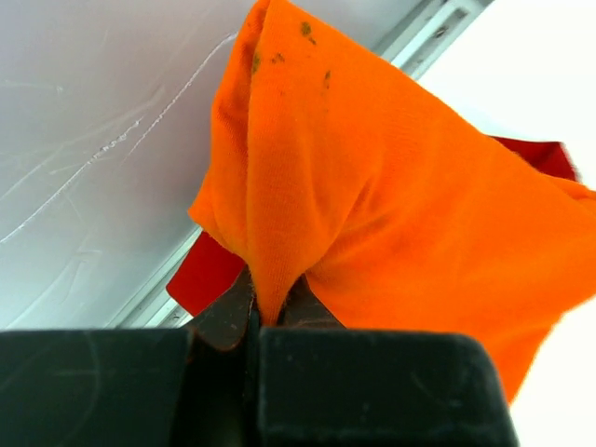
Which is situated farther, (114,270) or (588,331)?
(114,270)

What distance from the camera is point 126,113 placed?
17.3 centimetres

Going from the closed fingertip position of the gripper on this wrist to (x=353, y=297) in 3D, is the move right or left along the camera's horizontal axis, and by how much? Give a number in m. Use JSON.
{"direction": "right", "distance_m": 0.034}

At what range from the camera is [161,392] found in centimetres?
3.3

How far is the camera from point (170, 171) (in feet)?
0.782

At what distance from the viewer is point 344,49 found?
15.1 cm

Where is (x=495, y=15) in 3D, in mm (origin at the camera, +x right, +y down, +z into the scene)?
(142, -146, 250)

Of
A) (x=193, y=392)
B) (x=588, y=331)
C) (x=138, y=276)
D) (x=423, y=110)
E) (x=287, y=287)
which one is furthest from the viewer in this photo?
(x=138, y=276)

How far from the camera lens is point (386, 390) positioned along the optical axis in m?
0.031

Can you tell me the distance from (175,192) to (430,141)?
6.92 inches

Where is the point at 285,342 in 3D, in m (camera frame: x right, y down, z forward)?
(-0.001, 0.011, 0.034)

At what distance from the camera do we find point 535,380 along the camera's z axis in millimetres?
236

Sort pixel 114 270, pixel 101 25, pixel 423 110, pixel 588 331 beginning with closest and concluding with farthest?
1. pixel 101 25
2. pixel 423 110
3. pixel 588 331
4. pixel 114 270

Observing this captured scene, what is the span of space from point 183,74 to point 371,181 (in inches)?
4.22

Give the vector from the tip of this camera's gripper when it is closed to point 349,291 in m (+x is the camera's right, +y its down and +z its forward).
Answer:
(0.032, 0.013, 0.019)

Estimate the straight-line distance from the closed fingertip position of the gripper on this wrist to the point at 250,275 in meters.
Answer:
0.030

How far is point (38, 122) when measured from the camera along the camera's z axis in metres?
0.143

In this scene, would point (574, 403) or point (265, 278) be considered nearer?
point (265, 278)

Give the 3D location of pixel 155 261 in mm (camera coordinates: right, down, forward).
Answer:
(-122, 31, 327)

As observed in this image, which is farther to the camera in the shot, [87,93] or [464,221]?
[464,221]

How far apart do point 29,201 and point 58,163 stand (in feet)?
0.079

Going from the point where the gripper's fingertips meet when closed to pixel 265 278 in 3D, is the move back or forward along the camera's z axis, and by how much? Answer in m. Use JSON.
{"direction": "back", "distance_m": 0.035}

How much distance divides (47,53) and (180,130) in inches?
3.56

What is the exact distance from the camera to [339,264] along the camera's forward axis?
0.165 meters

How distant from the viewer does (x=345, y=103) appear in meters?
0.153

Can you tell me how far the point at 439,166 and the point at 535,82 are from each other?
131 mm

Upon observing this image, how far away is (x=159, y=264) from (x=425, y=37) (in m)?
0.291
